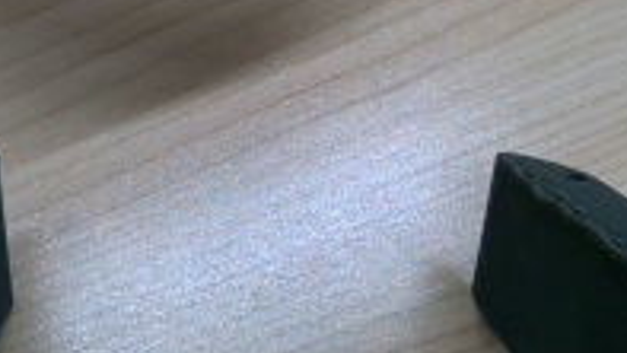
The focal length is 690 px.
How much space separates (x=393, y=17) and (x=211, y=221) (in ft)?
0.179

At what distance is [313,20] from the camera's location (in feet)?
0.433

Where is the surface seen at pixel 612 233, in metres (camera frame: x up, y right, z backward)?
(-0.006, 0.031, -0.078)

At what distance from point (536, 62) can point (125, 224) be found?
80 millimetres

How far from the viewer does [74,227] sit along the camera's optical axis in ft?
0.344

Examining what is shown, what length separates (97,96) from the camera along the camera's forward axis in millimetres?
117

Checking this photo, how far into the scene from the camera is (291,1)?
133 millimetres

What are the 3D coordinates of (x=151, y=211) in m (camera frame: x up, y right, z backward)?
(-0.006, -0.026, -0.108)

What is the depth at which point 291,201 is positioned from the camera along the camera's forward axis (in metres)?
0.113

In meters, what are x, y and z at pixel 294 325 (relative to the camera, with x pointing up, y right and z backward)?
(-0.022, -0.003, -0.103)

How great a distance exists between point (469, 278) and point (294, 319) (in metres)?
0.028

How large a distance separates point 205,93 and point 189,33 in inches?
0.54

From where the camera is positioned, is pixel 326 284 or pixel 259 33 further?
pixel 259 33

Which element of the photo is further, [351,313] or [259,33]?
[259,33]

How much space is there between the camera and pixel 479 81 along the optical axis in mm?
131

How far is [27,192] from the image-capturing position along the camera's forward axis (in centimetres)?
10.6

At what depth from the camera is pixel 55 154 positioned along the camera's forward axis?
0.362 ft

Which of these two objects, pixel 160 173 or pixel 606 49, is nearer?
pixel 160 173

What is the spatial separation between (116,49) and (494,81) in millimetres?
68

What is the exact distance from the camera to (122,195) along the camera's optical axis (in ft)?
0.357
